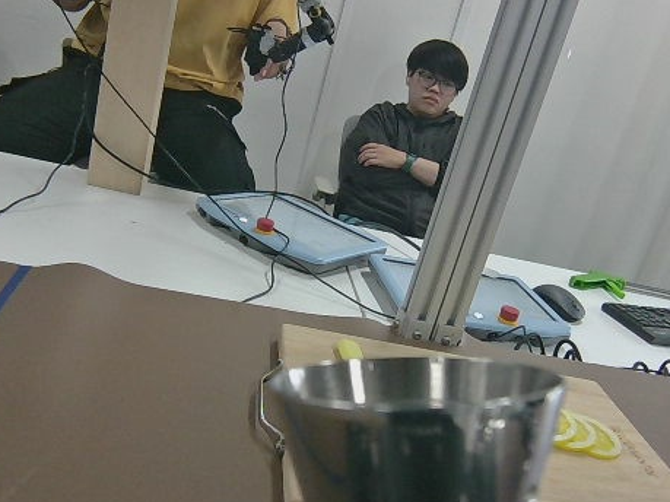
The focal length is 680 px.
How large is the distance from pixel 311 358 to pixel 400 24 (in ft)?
6.937

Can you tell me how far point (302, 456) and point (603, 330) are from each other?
117.0 cm

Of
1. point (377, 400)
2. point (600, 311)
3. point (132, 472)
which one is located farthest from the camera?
point (600, 311)

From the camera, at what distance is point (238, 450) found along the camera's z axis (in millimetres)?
466

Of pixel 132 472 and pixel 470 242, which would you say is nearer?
pixel 132 472

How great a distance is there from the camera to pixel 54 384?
0.486 metres

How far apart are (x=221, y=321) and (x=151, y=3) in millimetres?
716

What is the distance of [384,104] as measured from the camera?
2.257 metres

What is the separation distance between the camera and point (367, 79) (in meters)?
2.511

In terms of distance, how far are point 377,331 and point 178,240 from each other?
507 millimetres

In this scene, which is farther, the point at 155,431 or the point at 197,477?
the point at 155,431

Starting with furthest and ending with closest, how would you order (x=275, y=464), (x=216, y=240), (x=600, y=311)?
(x=600, y=311) → (x=216, y=240) → (x=275, y=464)

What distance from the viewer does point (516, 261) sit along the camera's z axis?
144.4 centimetres

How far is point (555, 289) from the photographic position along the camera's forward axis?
123.5 centimetres

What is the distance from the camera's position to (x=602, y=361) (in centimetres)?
106.1

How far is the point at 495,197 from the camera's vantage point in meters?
0.649

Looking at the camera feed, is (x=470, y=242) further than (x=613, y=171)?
No

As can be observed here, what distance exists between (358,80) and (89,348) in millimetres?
2108

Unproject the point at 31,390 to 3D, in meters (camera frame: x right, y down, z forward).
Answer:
(-0.209, 0.096, 0.472)

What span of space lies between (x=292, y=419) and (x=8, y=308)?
0.504m

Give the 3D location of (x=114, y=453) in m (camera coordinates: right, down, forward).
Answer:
(-0.140, 0.129, 0.435)

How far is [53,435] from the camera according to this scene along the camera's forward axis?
43.5cm

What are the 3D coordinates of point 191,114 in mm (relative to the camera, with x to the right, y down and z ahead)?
(-318, -304, 1527)
